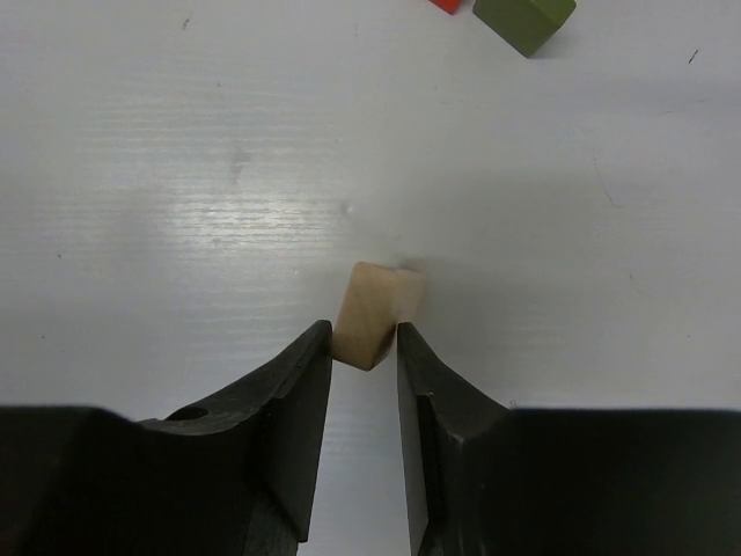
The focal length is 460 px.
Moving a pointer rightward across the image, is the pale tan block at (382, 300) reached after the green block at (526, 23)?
No.
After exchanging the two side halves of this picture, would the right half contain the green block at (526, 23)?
No.
